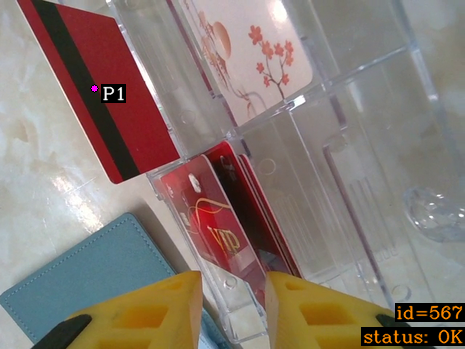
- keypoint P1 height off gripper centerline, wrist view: up: 5 centimetres
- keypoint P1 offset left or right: left: 6 centimetres
